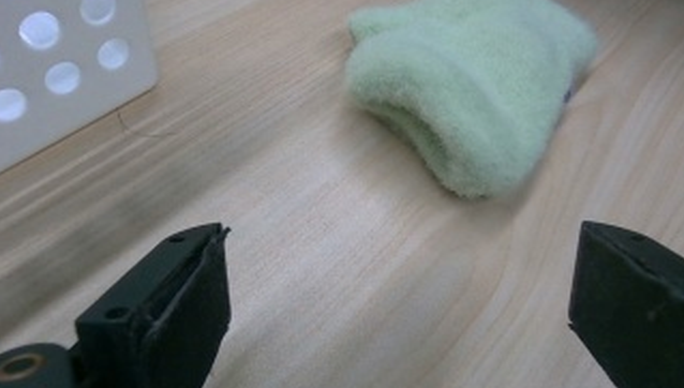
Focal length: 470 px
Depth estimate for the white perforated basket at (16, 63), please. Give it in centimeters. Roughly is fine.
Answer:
12 cm.
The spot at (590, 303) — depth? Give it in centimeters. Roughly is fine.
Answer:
9 cm.
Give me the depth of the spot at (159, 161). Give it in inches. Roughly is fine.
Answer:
6 in.
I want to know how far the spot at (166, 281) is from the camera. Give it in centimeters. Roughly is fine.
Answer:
7 cm.
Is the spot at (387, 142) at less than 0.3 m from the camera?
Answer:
Yes.
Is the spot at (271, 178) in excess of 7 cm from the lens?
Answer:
Yes.
